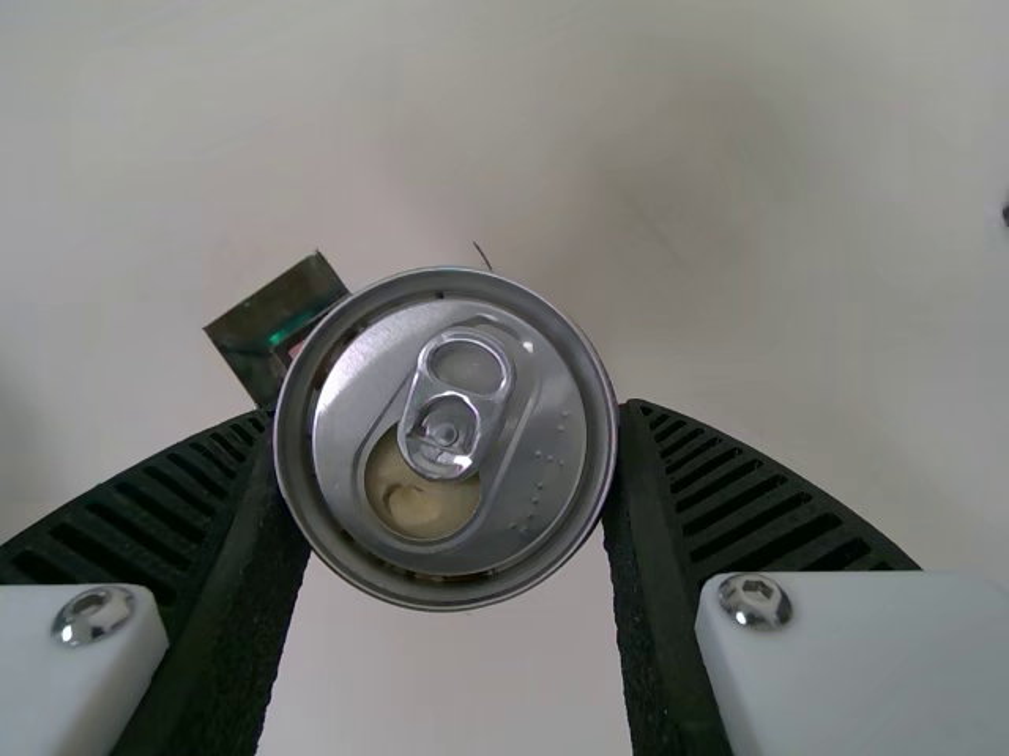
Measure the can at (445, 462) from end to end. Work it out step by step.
True size ≈ 5.3 cm
Edge pixels: (445, 268), (445, 610)
Apparent size = 610 - 268 = 342 px
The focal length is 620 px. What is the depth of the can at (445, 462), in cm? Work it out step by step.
Distance from the camera = focal length × true size / apparent size = 620 × 5.3 / 342 = 9.6 cm
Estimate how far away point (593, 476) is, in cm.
9.7
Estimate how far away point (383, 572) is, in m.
0.09
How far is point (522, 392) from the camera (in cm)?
9.8
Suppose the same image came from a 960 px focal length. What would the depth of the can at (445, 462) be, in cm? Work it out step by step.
Distance from the camera = focal length × true size / apparent size = 960 × 5.3 / 342 = 14.9 cm
